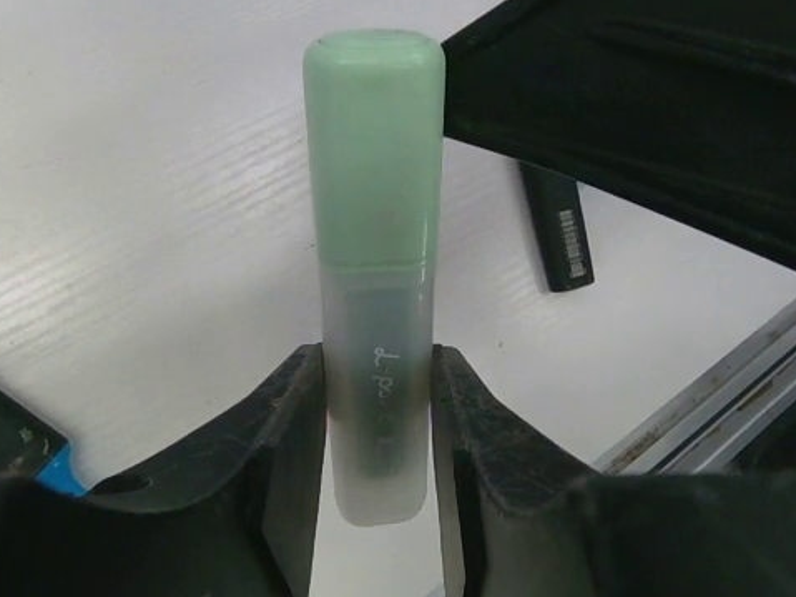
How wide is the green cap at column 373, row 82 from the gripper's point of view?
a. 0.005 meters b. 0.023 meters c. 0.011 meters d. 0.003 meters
b
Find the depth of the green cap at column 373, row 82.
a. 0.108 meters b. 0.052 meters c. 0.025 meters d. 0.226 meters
a
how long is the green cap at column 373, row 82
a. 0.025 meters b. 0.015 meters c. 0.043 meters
c
